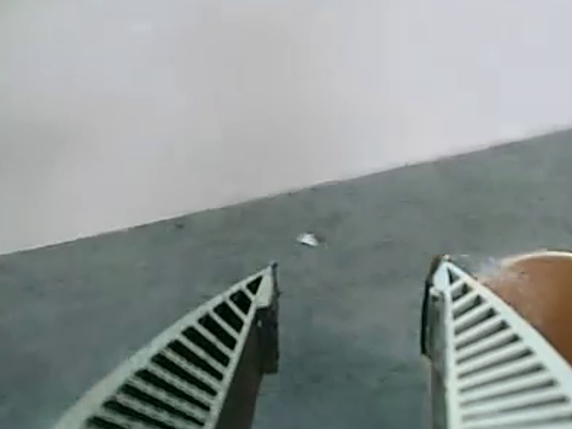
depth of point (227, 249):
47.5 cm
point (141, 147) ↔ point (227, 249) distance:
9.5 cm
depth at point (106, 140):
42.9 cm
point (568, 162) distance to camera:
48.7 cm
